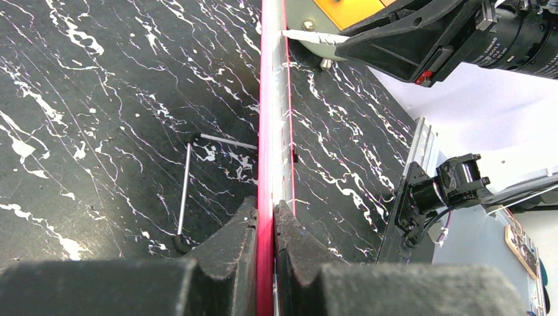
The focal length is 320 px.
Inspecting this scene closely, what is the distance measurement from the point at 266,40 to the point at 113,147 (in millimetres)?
260

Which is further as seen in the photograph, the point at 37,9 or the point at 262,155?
the point at 37,9

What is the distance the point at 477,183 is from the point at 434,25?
1.245ft

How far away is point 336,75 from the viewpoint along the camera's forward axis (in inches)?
27.39

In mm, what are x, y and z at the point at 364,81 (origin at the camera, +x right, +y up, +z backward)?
(202, 182, -759)

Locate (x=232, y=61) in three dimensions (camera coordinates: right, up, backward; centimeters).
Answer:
(-7.7, 15.7, -52.0)

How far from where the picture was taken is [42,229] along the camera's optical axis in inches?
11.00

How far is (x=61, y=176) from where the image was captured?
307mm

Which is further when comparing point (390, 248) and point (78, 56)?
point (390, 248)

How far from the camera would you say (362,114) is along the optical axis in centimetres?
69.2

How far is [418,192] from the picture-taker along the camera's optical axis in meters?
0.64

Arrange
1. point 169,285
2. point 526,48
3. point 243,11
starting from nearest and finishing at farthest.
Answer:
1. point 169,285
2. point 526,48
3. point 243,11

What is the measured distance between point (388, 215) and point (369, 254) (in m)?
0.11

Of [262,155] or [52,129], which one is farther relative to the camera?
[52,129]

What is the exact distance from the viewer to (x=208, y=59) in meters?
0.49

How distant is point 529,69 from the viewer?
0.28 m

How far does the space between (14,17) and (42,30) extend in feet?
0.09

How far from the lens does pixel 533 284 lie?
85.4 cm

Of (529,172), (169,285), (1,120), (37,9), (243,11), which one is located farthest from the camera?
(243,11)

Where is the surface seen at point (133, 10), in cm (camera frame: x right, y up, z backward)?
(-20.6, 20.8, -44.5)

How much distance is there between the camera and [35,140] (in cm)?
30.6

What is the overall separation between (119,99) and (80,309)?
1.299ft

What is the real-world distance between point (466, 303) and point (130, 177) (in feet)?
1.20
